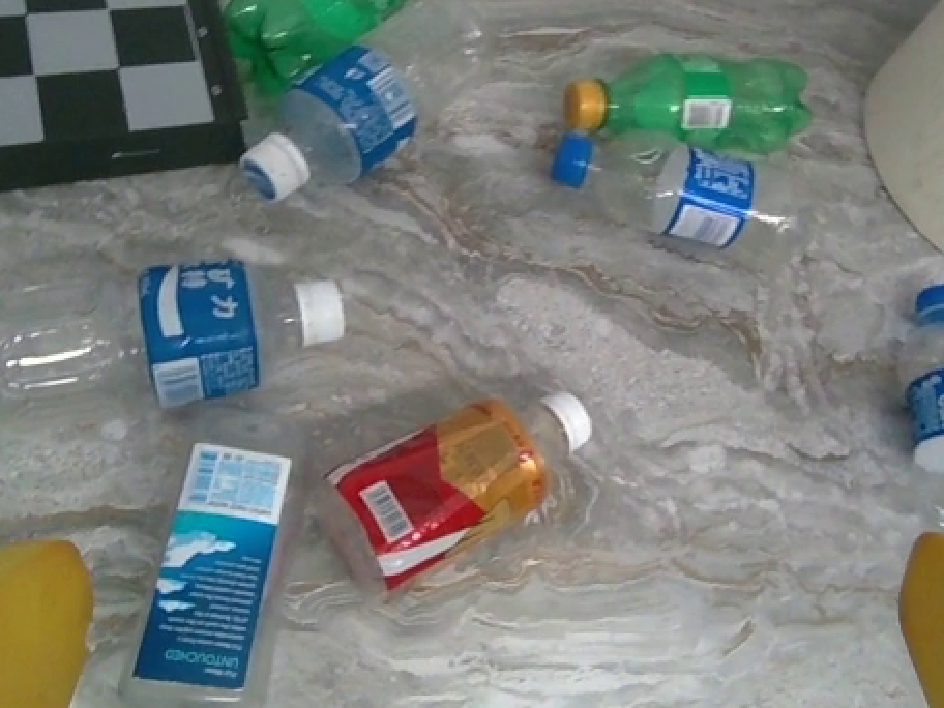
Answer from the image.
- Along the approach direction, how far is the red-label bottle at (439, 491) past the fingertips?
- Approx. 204 mm.
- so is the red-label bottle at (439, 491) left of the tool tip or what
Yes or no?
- Yes.
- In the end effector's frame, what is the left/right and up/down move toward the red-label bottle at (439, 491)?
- 21 mm to the left; 159 mm down.
